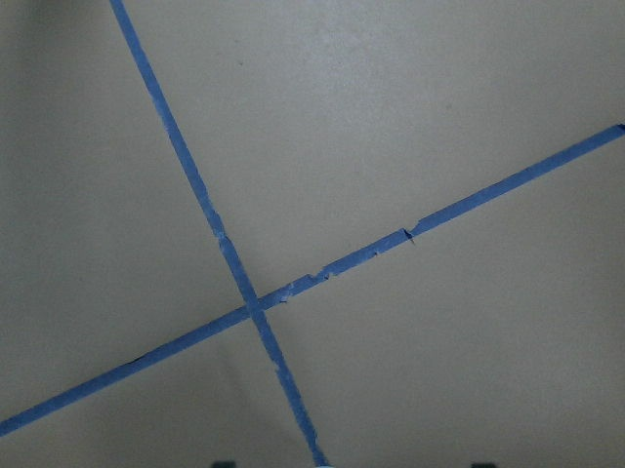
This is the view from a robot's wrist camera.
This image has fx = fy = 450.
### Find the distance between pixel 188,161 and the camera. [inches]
14.1 inches

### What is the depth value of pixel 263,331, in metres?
0.330 metres

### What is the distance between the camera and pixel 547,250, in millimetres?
324 millimetres

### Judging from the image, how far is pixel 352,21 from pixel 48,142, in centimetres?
26.8 centimetres

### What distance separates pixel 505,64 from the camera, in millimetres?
352 millimetres

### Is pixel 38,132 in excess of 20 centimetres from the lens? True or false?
true

